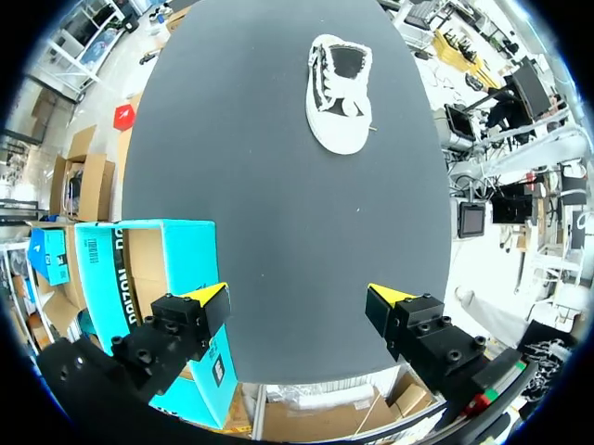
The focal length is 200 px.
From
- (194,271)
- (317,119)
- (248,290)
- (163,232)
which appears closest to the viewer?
(163,232)

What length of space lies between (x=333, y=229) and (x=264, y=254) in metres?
0.118

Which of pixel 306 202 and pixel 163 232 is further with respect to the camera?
pixel 306 202

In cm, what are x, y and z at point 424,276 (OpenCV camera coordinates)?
(25.2, 11.9, 32.2)

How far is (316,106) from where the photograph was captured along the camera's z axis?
0.891 feet

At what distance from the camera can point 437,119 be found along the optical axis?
842 mm

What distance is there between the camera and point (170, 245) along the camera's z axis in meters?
0.167

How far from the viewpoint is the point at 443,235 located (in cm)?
32.5

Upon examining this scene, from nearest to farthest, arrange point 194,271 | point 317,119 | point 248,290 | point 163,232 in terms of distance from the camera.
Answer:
point 163,232, point 194,271, point 317,119, point 248,290

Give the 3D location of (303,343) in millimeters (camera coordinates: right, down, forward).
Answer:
(8, 233, 309)

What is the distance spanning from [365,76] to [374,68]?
0.542 ft

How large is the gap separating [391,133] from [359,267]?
25.6 cm

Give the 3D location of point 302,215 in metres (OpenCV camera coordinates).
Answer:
(0.005, -0.003, 0.309)

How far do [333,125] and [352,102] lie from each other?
47 millimetres

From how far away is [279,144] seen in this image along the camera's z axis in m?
0.308

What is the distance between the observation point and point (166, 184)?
0.974 ft

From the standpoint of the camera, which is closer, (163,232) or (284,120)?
(163,232)

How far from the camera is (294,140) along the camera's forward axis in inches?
12.16

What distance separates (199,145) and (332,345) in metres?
0.444

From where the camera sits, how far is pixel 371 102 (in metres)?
0.318

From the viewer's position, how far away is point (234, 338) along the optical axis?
30.2cm

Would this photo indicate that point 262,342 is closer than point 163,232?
No

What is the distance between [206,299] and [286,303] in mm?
250
